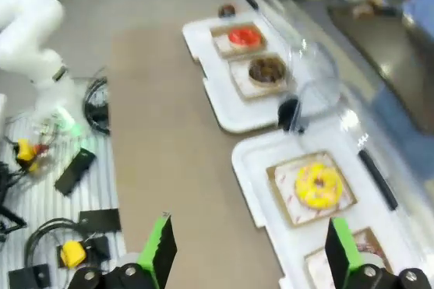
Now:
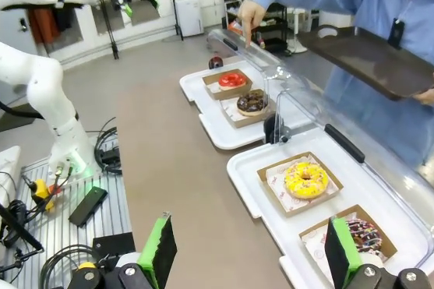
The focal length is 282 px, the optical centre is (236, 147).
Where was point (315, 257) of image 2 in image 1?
[316, 279]
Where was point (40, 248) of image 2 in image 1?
[24, 224]
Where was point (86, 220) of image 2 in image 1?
[72, 189]
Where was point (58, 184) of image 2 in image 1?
[43, 142]
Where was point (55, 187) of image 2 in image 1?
[40, 147]
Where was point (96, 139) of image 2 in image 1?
[85, 89]
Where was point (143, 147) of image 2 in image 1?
[136, 115]
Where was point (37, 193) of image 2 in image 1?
[20, 155]
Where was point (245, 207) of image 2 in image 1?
[248, 208]
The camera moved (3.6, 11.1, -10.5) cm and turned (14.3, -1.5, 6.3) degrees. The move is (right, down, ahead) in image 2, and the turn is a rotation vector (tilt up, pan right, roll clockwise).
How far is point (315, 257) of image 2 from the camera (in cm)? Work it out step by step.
Match in image 1: (316, 279)
Lens distortion: too large to triangulate
Depth by eye ≈ 46.5 cm
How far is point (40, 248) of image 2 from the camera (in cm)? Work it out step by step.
Match in image 1: (24, 224)
Lens distortion: too large to triangulate
Depth by eye ≈ 57.9 cm
